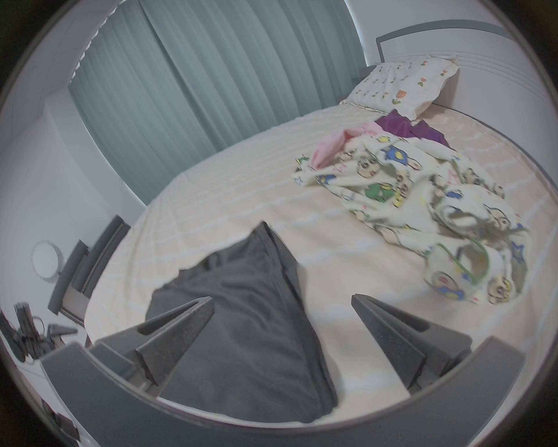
Relative to the camera, point (390, 273) sits at a depth of 14.8 centimeters.
Relative to the camera, point (268, 198) sits at a depth of 35.0 centimeters.
Relative to the camera, point (405, 299) sits at a depth of 12.3 centimeters.
Relative to the camera, point (275, 194) sits at a depth of 35.0 centimeters.
Relative to the camera, point (254, 238) sits at a depth of 25.9 centimeters.
